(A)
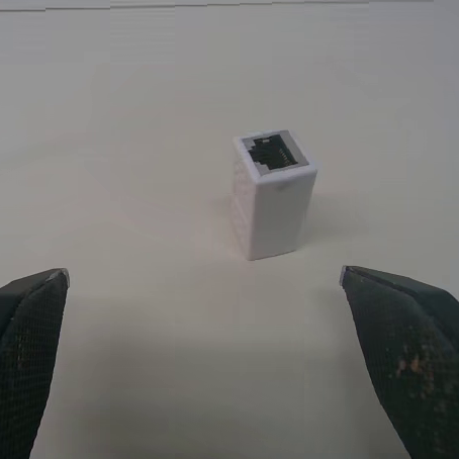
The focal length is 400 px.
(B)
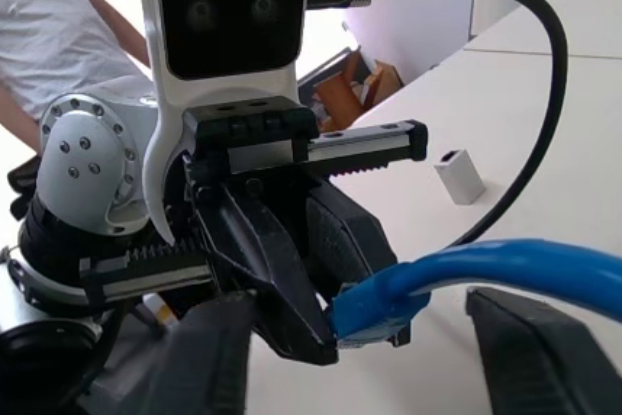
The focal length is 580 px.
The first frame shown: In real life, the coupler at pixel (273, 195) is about 4 cm long.
